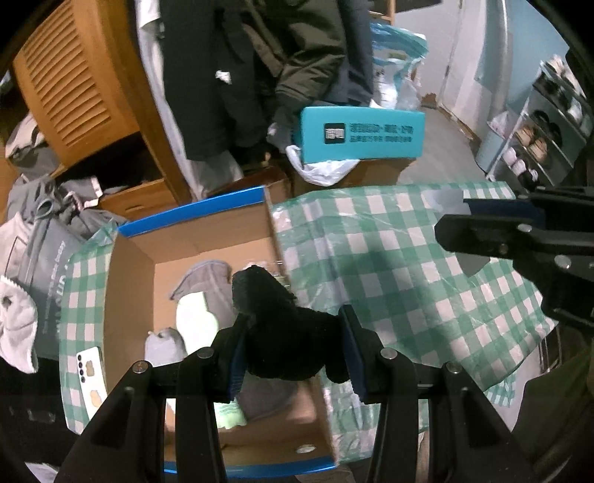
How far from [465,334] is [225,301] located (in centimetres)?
36.5

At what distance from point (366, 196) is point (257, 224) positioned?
0.650 feet

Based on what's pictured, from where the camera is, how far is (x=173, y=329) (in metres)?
0.274

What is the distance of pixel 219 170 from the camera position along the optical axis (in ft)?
2.382

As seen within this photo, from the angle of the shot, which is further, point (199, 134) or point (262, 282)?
point (199, 134)

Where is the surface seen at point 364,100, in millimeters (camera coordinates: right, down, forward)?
(165, -359, 444)

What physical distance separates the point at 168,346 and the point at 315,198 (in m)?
0.317

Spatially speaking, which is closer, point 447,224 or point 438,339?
point 447,224

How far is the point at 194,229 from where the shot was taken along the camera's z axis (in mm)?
298

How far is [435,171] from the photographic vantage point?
0.974 m

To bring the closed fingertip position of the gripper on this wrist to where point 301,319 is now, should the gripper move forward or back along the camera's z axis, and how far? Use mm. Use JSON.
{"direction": "back", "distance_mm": 26}

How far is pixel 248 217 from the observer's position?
305 mm

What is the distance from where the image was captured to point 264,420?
0.752ft

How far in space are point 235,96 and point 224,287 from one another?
436 mm

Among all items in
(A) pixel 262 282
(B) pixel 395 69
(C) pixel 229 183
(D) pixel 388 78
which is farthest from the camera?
(C) pixel 229 183

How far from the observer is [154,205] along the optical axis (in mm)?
737

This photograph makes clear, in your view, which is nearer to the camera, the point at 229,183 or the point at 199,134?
the point at 199,134

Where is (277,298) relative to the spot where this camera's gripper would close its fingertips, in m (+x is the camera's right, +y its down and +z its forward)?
(-0.007, -0.014, -0.034)

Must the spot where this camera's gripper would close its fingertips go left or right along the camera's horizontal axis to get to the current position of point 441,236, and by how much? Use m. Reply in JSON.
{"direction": "right", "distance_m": 0.074}

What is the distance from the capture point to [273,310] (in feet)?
0.308

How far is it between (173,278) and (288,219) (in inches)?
8.35

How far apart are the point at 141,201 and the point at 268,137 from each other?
21.10 inches

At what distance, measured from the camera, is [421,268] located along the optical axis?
33.3cm

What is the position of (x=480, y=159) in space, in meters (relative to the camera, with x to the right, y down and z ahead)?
(1.164, -0.570, 0.993)

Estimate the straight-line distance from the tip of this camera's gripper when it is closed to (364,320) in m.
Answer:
0.186

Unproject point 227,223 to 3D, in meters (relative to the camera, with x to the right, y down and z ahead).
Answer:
(-0.095, -0.036, 0.305)

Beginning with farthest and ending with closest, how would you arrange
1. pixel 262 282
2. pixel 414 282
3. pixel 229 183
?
pixel 229 183, pixel 414 282, pixel 262 282
